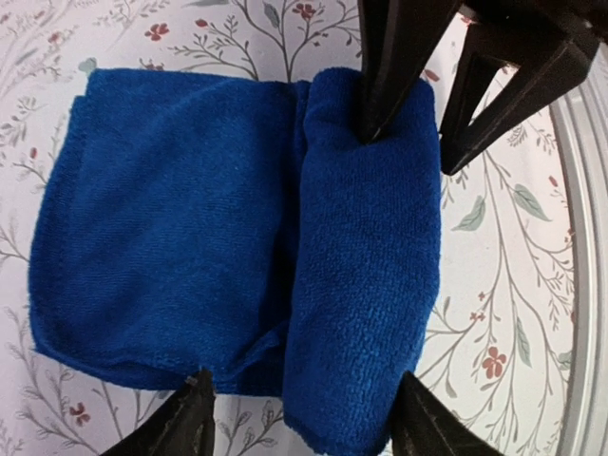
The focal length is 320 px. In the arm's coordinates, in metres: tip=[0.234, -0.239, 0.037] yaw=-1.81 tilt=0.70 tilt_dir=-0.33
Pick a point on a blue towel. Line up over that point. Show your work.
Blue towel: pixel (222, 232)
Where the gripper would land: (302, 387)
Error right in the image ≈ -0.030 m
Error up in the image ≈ 0.056 m
Image right, in the arm's axes = (cos(yaw), sin(yaw)) = (cos(-1.81), sin(-1.81)) = (-0.237, -0.972)
Image up, in the arm's axes = (-sin(yaw), cos(yaw)) = (0.972, -0.237)
Move = error right × image right + error up × image up = -0.030 × (-0.237, -0.972) + 0.056 × (0.972, -0.237) = (0.062, 0.016) m
Target = tip + move = (0.234, -0.239) + (0.062, 0.016) = (0.296, -0.223) m
Distance to move = √(0.062² + 0.016²) = 0.064 m
Already lined up (within 0.02 m)? 0.064 ≥ 0.02, so no
